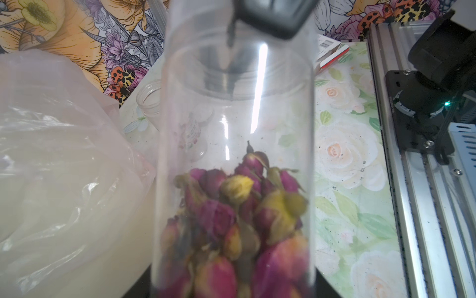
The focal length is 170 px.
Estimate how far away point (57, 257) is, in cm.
11.4
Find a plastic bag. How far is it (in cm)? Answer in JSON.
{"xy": [76, 178], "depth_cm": 11.6}
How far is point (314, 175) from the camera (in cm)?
31.2
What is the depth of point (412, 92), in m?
0.302
